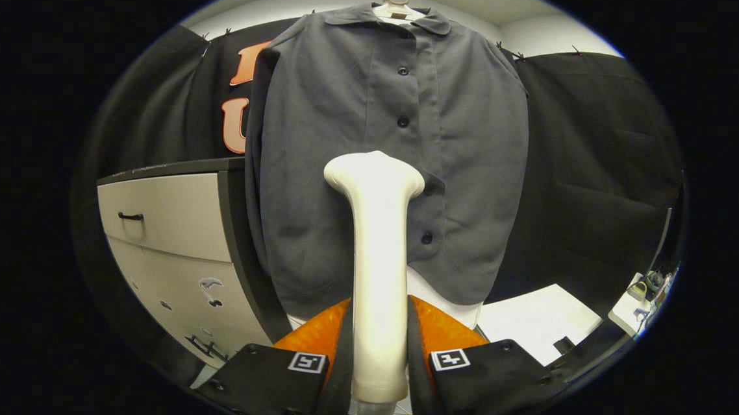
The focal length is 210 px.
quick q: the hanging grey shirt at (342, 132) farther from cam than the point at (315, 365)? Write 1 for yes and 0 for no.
1
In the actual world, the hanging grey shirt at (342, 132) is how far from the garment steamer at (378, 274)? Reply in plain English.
I'd say 205 mm.
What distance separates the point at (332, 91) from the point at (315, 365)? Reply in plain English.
approx 307 mm
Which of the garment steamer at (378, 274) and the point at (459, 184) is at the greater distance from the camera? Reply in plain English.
That's the point at (459, 184).
